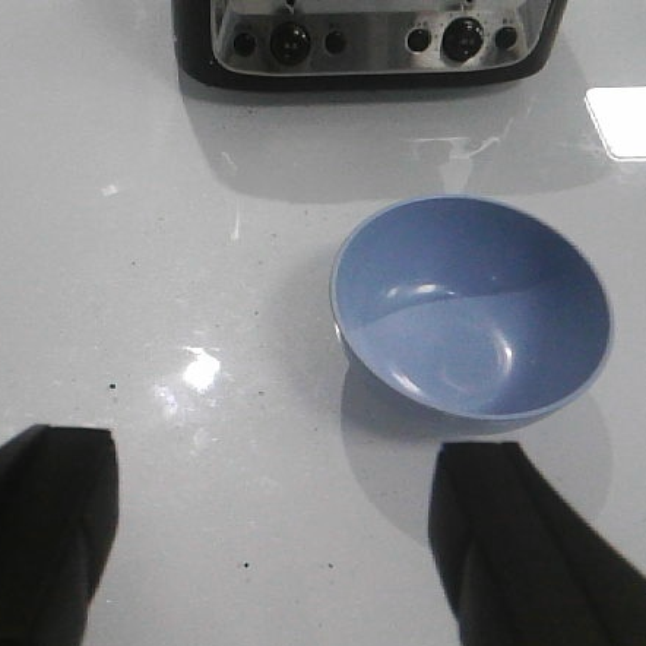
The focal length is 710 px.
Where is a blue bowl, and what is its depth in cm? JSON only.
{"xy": [465, 303], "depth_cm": 40.5}
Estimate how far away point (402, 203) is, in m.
0.38
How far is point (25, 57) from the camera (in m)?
0.53
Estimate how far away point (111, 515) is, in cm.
11.0
